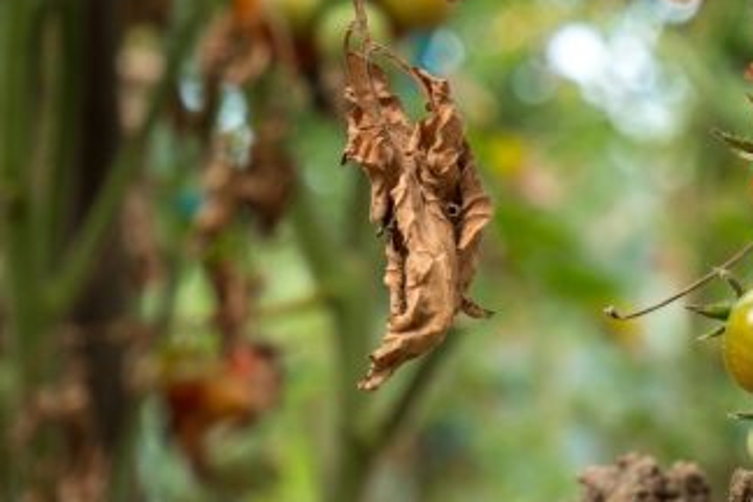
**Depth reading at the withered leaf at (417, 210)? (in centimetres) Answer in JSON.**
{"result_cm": 100.7}

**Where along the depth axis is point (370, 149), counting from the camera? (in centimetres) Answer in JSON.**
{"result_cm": 102.0}

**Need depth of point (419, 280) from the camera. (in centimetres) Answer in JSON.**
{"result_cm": 99.4}

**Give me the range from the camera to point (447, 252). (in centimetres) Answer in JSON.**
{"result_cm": 100.2}

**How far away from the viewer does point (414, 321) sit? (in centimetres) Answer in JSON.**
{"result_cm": 98.8}

